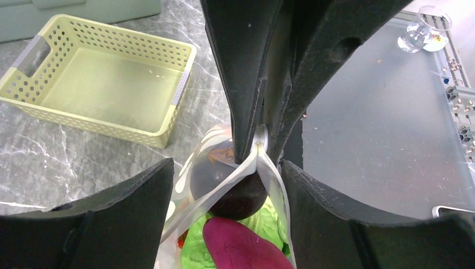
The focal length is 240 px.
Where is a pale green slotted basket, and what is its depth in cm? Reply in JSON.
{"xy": [100, 84], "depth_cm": 51.7}
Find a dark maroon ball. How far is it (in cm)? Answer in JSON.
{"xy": [240, 200], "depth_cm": 15.7}
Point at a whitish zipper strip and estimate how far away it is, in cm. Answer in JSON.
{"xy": [259, 147], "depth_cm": 11.9}
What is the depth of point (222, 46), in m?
0.069
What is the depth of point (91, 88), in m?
0.511
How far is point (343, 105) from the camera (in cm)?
56.8
